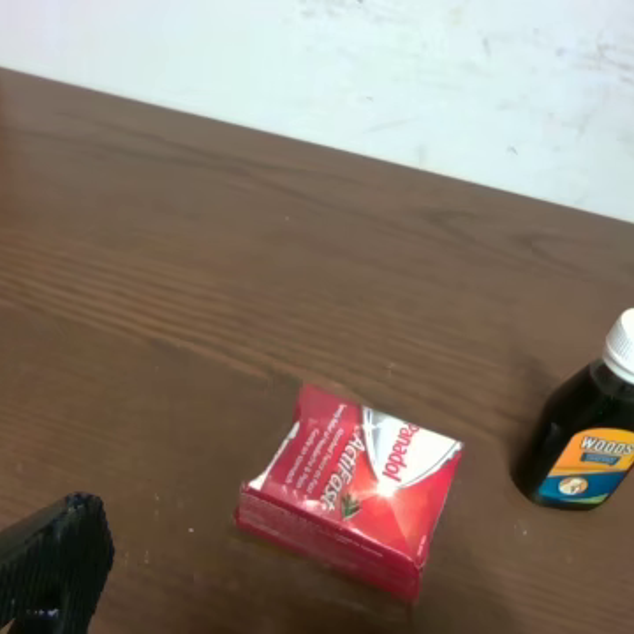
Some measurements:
### If the robot was trying to centre the small dark bottle at pixel (x=587, y=446), did its aim overshoot to the right?
1: yes
2: no
2

### To blur out the small dark bottle at pixel (x=587, y=446) for privacy, which half of the image can stay sharp, left or right?
1: right
2: left
2

